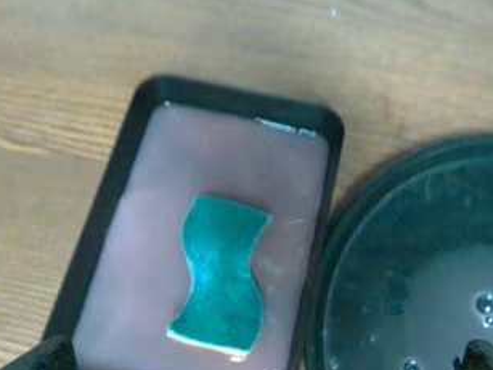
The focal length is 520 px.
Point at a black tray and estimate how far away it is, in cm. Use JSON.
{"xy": [164, 89], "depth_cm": 48.5}
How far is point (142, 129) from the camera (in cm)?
48.3
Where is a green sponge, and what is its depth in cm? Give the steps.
Position in the image: (219, 319)
Edges: (211, 348), (233, 202)
Size in pixels = sqrt((233 - 211)^2 + (348 - 202)^2) = 148 px
Actual size ≈ 11.5 cm
Distance = focal length * actual size / size in pixels = 520 * 11.5 / 148 = 40.4 cm
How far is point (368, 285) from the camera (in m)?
0.433
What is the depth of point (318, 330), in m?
0.416
